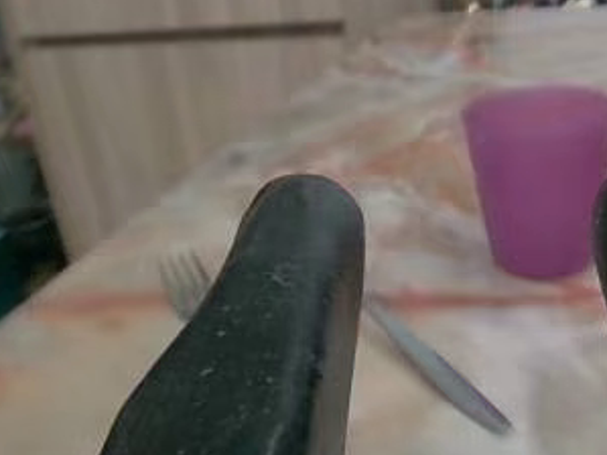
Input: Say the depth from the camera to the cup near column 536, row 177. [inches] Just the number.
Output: 13.9
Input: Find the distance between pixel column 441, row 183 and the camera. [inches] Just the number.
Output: 19.9
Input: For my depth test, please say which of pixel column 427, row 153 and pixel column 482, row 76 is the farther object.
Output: pixel column 482, row 76
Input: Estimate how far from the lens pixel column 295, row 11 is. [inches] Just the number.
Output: 43.6
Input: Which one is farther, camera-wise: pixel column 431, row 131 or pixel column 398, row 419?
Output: pixel column 431, row 131
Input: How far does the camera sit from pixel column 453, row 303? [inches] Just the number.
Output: 14.9
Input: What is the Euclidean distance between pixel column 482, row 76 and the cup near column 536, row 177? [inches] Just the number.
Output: 15.4
